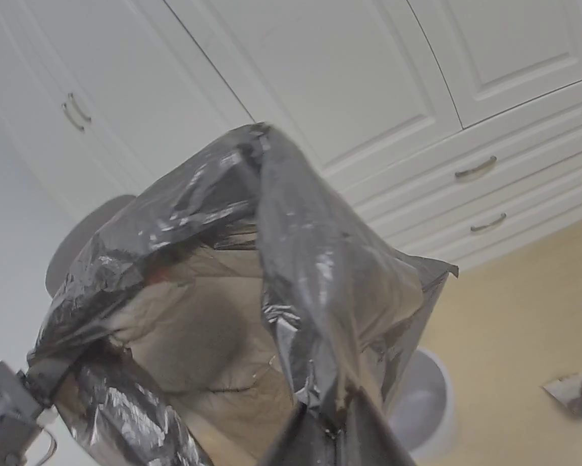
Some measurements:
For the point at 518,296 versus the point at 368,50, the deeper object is the point at 518,296.
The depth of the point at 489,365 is 47.1 cm.
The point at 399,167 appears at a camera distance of 56.6 cm.
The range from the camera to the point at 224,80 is 52.7 cm.
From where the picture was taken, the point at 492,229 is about 60.6 cm away.
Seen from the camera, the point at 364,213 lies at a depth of 65.2 cm.
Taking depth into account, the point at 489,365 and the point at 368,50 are 75.7 cm apart.
